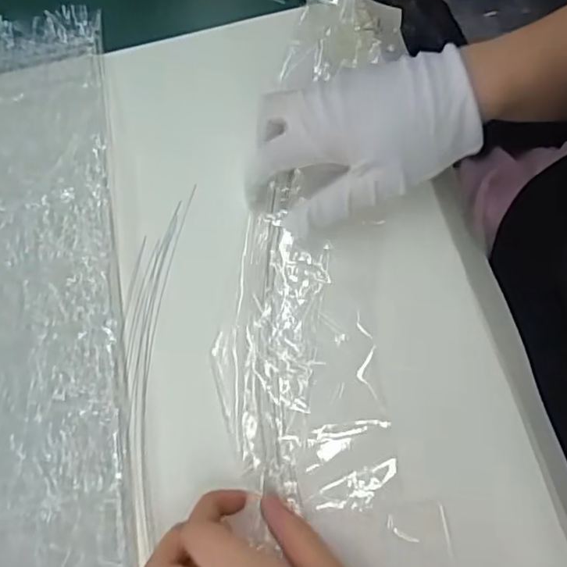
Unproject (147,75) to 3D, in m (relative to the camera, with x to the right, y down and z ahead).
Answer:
(-0.101, -0.155, 0.430)

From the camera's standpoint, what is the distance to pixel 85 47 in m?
0.45

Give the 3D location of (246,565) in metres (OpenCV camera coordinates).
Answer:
(-0.017, 0.133, 0.300)

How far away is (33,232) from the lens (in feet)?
1.29

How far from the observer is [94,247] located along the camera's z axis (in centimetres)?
38.7

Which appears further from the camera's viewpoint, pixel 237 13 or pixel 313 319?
pixel 237 13

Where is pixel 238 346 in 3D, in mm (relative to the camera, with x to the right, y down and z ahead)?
(-27, 37, 370)

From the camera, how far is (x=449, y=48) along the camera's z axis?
34.8 centimetres

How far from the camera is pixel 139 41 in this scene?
451 millimetres

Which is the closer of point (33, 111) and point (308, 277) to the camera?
point (308, 277)

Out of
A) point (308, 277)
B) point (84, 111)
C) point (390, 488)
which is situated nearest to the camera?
point (390, 488)

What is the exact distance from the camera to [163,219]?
0.41 metres

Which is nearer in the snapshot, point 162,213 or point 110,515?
point 110,515

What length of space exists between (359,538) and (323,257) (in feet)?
0.53

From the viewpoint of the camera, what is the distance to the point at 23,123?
0.43 metres

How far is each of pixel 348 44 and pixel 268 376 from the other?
241 millimetres

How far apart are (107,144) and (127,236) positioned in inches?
2.80

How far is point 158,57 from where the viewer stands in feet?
1.43

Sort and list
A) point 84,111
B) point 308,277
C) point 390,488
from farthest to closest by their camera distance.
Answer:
point 84,111, point 308,277, point 390,488

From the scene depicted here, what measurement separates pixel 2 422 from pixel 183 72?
10.12 inches

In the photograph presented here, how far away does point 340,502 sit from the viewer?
0.34 metres

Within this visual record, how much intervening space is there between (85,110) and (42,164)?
51 mm

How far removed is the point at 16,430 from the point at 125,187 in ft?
0.54
